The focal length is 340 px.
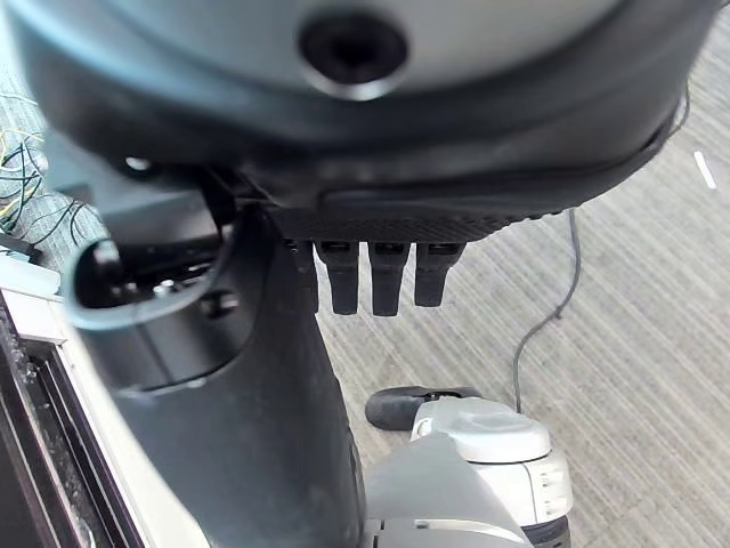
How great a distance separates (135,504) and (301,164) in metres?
0.604

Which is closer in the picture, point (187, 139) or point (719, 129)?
point (187, 139)

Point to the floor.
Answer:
(639, 298)

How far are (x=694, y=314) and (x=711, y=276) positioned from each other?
7.1cm

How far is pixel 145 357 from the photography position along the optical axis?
0.171 feet

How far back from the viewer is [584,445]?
55.0 centimetres

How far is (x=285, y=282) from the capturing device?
0.222ft

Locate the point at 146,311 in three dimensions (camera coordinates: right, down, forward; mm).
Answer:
(-32, 4, 51)

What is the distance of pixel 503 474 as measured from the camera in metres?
0.251

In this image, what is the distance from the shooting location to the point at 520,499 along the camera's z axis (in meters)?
0.244

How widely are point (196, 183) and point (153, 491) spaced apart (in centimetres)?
61.7

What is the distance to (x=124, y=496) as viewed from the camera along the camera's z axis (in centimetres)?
46.5

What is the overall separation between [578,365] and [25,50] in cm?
67.8

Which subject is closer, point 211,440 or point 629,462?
point 211,440

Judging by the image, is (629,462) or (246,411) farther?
(629,462)

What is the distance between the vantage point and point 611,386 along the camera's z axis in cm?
55.5

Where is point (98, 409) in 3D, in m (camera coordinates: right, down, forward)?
(-0.407, 0.188, 0.529)

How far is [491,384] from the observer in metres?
0.591
